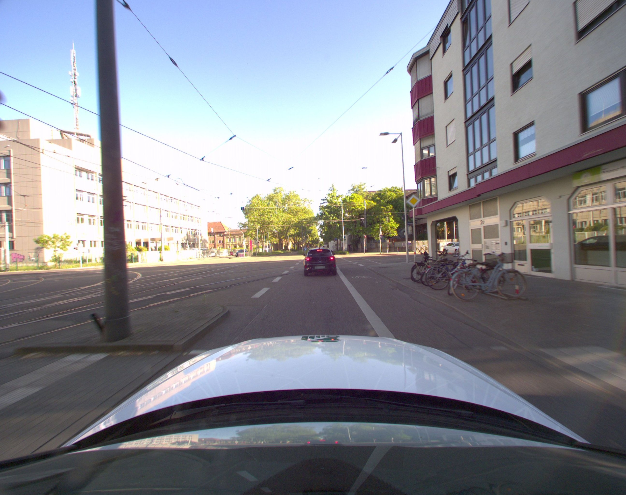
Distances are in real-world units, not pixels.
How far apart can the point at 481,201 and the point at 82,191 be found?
66.5 metres

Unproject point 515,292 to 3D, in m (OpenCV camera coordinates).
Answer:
(4.97, 1.15, 5.89)

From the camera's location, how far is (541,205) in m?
10.1

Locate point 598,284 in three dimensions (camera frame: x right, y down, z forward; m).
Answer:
(7.87, 1.07, 6.56)

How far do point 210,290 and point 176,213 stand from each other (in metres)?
81.8

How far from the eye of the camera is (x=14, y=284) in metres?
15.1

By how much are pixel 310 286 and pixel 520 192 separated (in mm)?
9108

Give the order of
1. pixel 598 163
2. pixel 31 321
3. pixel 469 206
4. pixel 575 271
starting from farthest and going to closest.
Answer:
pixel 469 206
pixel 575 271
pixel 598 163
pixel 31 321

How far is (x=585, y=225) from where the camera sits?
9994mm

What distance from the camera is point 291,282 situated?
32.5ft

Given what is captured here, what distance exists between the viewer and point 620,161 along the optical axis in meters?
6.05

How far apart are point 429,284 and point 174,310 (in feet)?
23.0

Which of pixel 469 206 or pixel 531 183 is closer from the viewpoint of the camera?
pixel 531 183

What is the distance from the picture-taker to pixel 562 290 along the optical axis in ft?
20.4

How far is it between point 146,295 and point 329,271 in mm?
7640

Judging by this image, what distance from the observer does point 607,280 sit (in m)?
6.67

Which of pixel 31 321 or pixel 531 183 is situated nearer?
pixel 31 321

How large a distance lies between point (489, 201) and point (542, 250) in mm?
2888

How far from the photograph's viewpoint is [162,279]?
13.6m

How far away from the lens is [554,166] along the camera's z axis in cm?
672

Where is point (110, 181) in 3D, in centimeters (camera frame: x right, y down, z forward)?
(-333, -103, 376)

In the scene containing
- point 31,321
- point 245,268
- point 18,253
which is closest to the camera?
point 31,321

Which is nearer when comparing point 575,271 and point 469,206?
point 575,271
